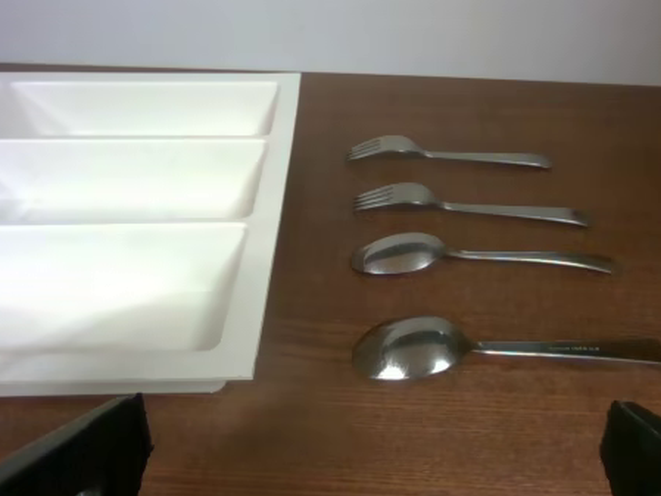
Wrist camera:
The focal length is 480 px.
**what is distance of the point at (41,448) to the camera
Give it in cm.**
7.3

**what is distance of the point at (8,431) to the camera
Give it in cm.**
26.0

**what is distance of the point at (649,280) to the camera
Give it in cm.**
31.3

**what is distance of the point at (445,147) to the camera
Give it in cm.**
45.5

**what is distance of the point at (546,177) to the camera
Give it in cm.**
41.1

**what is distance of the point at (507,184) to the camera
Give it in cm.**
40.5

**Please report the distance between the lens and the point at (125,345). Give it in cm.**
30.0

